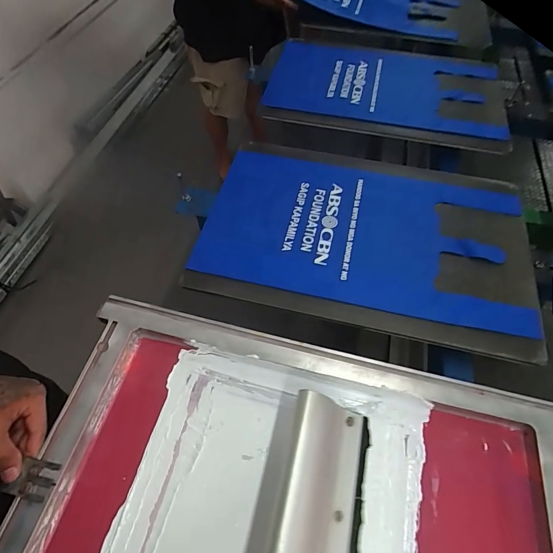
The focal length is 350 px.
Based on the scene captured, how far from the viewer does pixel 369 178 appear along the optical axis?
2.521 ft

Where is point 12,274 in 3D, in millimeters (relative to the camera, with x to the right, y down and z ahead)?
(-1117, -6, 1493)

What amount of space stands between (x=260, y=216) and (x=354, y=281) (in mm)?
234

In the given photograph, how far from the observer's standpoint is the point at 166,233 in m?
1.849

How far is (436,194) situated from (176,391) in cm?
62.1

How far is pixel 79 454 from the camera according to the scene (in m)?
0.448

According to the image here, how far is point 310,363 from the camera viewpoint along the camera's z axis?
0.500 meters

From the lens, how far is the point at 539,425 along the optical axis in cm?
46.0

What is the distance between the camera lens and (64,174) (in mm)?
1632

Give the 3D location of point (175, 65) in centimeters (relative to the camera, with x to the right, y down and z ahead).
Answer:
(-61.2, -128.1, 214.5)

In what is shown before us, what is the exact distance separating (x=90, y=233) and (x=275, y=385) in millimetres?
1524

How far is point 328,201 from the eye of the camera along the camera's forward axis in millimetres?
727

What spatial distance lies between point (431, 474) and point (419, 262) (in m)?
0.341

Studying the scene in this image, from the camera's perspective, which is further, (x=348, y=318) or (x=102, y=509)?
(x=102, y=509)

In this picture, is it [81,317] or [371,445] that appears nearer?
[371,445]

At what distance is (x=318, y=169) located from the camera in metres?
0.773

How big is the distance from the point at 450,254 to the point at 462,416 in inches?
11.39

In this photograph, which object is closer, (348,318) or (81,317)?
(348,318)

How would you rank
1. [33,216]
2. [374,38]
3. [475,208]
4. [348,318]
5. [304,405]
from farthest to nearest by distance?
[33,216], [374,38], [475,208], [348,318], [304,405]

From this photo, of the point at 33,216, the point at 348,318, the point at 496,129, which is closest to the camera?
the point at 348,318

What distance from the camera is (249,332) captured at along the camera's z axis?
0.519 metres

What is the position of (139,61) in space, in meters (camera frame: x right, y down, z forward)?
(-0.813, -1.274, 2.090)

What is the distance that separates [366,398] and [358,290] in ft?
0.616
